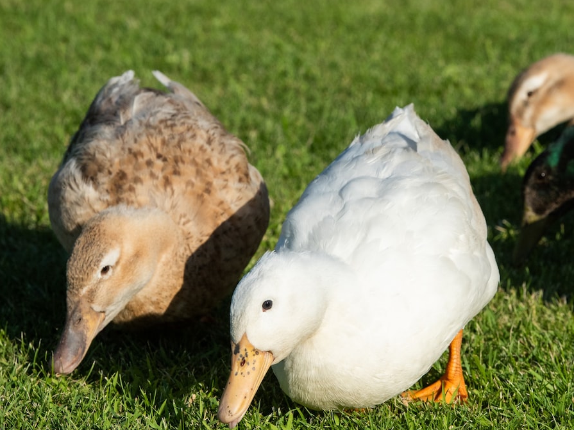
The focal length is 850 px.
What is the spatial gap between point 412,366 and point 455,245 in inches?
21.6

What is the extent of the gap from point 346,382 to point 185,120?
1.88 meters

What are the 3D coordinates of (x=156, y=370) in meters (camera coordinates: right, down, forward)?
(-0.59, 0.70, 3.82)

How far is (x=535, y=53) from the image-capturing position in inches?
332

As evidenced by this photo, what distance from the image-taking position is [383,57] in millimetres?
8154

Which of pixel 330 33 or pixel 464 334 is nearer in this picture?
pixel 464 334

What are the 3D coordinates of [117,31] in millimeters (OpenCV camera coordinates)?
(-1719, -1870, 8527)

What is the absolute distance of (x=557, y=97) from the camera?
6.38 m

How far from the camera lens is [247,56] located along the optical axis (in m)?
8.01

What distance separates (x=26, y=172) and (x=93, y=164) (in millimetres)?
1793

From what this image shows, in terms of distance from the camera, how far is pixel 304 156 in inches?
237

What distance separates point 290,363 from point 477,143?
390cm

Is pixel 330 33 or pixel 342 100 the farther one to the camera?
pixel 330 33

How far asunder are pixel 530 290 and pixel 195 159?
192 centimetres

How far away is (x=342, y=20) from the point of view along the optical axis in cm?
916

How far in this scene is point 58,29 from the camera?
27.6ft

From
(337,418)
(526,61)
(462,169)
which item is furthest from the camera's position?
(526,61)

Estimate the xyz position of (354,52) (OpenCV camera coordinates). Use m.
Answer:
(0.66, -1.59, 8.29)

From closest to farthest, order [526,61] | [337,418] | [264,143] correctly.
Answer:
[337,418], [264,143], [526,61]

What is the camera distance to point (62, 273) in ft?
15.1

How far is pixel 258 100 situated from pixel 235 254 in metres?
3.30

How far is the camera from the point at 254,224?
4.08 meters
